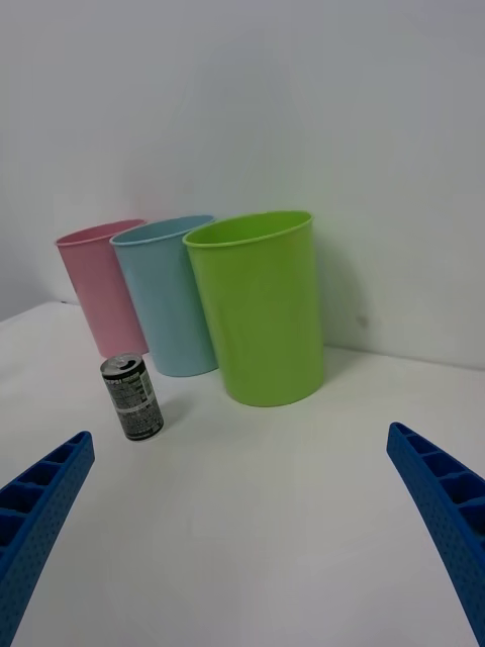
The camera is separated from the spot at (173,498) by 41 centimeters.
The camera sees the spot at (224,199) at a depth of 63 centimeters.
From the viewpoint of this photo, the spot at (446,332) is 51 centimeters away.
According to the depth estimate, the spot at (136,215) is 77 centimeters from the camera.
